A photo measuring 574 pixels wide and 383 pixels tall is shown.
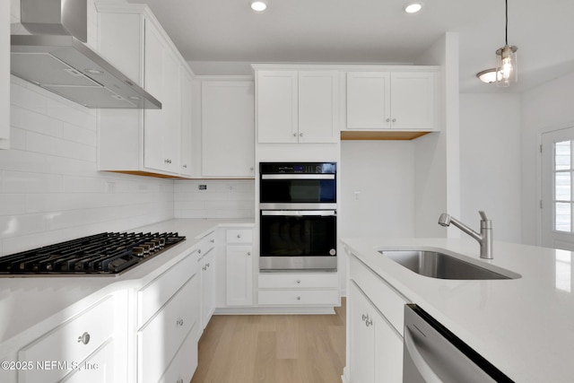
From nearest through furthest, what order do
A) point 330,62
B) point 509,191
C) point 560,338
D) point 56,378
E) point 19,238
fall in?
point 560,338 → point 56,378 → point 19,238 → point 330,62 → point 509,191

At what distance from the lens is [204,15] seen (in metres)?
2.58

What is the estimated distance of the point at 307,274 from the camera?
9.78 feet

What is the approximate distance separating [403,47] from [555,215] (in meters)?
3.00

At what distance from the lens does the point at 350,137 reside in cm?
346

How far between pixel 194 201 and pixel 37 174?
199 cm

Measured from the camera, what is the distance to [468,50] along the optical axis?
10.6 feet

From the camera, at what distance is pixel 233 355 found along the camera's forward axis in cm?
230

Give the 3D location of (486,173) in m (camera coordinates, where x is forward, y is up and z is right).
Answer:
(4.27, 0.26, 2.84)

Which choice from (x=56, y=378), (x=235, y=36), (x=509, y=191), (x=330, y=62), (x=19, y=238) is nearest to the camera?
(x=56, y=378)

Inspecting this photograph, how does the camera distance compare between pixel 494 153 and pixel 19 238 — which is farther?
pixel 494 153

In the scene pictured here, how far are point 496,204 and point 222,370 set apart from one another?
4.20m

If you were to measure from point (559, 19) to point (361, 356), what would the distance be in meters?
3.28

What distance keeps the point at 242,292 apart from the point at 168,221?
1.07 m

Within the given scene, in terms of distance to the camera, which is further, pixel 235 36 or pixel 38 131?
pixel 235 36

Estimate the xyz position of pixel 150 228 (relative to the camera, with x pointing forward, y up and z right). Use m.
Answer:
(2.60, -0.32, -1.19)

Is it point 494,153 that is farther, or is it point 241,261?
point 494,153

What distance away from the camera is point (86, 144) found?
191 centimetres

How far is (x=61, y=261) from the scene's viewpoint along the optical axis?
46.1 inches

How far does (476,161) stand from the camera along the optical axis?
4.24 meters

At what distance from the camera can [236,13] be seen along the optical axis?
2545mm

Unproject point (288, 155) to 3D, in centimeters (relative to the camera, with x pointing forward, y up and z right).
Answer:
(303, 36, 1)
